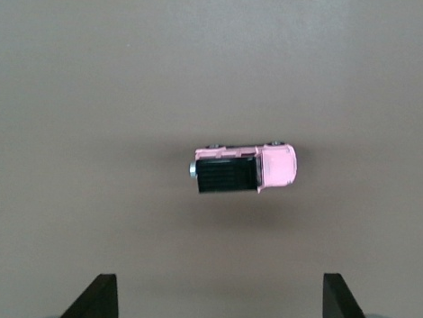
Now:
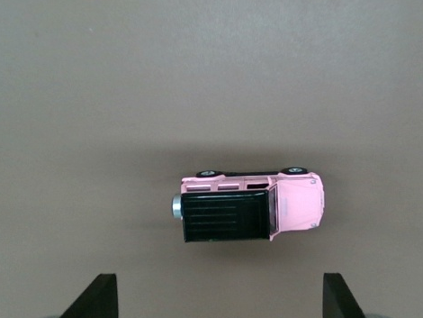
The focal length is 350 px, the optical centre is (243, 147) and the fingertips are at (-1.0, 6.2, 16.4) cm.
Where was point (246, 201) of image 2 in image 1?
[240, 164]
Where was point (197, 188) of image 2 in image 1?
[206, 156]
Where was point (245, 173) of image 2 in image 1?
[240, 146]
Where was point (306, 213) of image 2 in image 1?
[283, 173]
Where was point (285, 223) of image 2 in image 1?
[268, 180]
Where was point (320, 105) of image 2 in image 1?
[293, 96]
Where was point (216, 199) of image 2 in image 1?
[220, 163]
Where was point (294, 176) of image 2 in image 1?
[274, 147]
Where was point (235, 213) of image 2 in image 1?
[233, 173]
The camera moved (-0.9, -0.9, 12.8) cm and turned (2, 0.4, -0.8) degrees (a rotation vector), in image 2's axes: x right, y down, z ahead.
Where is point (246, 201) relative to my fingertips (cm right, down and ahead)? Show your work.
Match in image 1: (240, 164)
Lens distortion: small
Without the rotation = (240, 164) rotated by (-2, -0.4, 0.8) degrees = (237, 176)
Disparity in y = 176 − 201 = -25 px
Pixels from centre = 176 − 147 = 29 px
Depth = (focal length × move down − pixels from centre × move ahead) / disparity = (350 × (-0.9) − 29 × 12.8) / (-25) = (-315 − 371.2) / (-25) = -686.2 / (-25) = 27.4 cm
Right of the camera = (x − centre x) × depth / focal length = (246 − 243) × 27.4 / 350 = 0.2 cm
Down from the camera = (y − centre y) × depth / focal length = (201 − 147) × 27.4 / 350 = 4.2 cm
From the fingertips = (right, down, depth) − fingertips = (0.2, 4.2, 27.4) − (-1.0, 6.2, 16.4) = (1.2, -2.0, 11.0) cm
Would the fingertips close on that exact spot? no
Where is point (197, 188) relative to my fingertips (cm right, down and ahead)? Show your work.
Match in image 1: (206, 156)
Lens distortion: small
Without the rotation = (206, 156) rotated by (-2, -0.4, 0.8) degrees = (203, 168)
Disparity in y = 168 − 188 = -20 px
Pixels from centre = 168 − 147 = 21 px
Depth = (focal length × move down − pixels from centre × move ahead) / disparity = (350 × (-0.9) − 21 × 12.8) / (-20) = (-315 − 268.8) / (-20) = -583.8 / (-20) = 29.2 cm
Right of the camera = (x − centre x) × depth / focal length = (197 − 243) × 29.2 / 350 = -3.8 cm
Down from the camera = (y − centre y) × depth / focal length = (188 − 147) × 29.2 / 350 = 3.4 cm
From the fingertips = (right, down, depth) − fingertips = (-3.8, 3.4, 29.2) − (-1.0, 6.2, 16.4) = (-2.8, -2.8, 12.8) cm
Would the fingertips close on that exact spot? no
